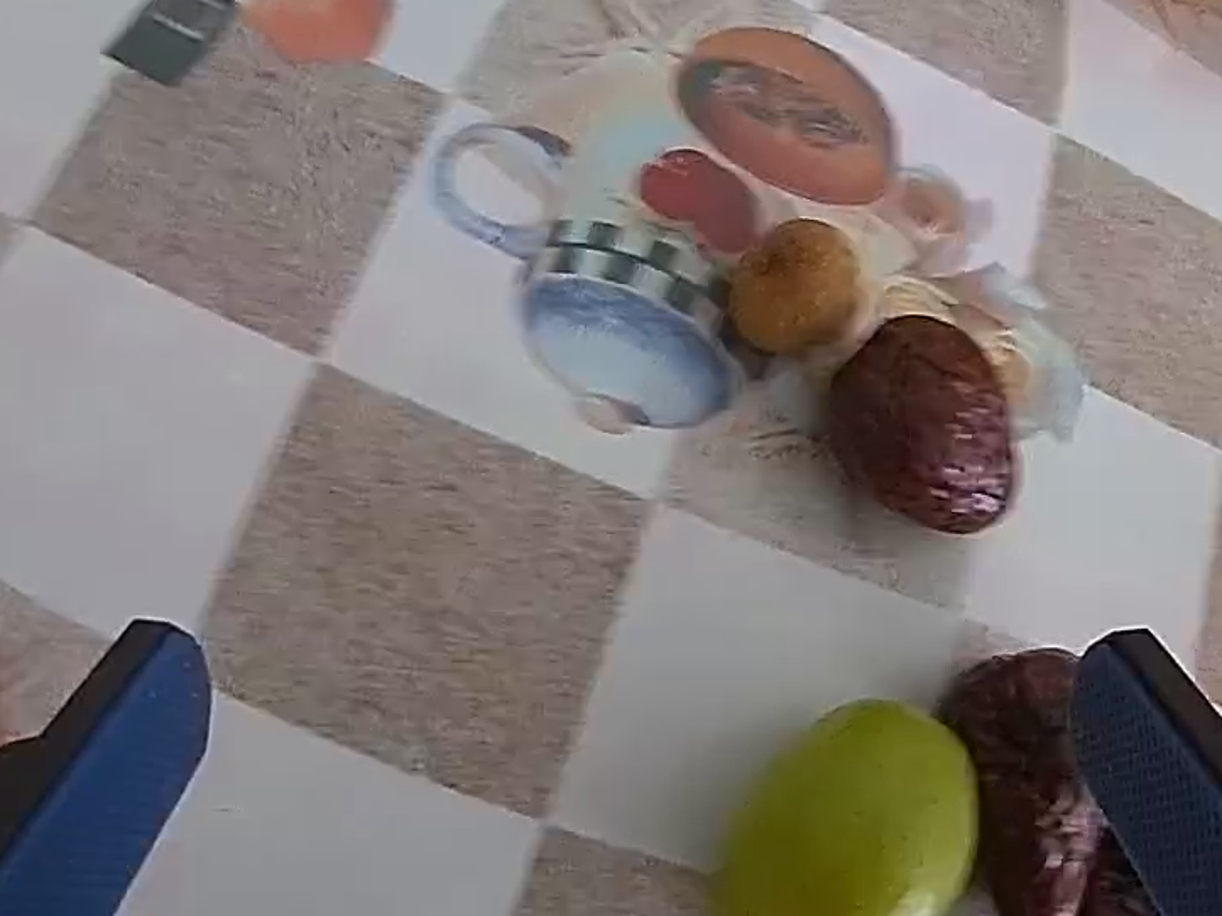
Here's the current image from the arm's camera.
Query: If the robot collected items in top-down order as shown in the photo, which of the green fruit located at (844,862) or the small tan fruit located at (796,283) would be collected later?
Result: the green fruit
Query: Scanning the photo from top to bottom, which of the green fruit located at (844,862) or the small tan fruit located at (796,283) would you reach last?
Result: the green fruit
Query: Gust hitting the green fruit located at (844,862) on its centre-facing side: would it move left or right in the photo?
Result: right
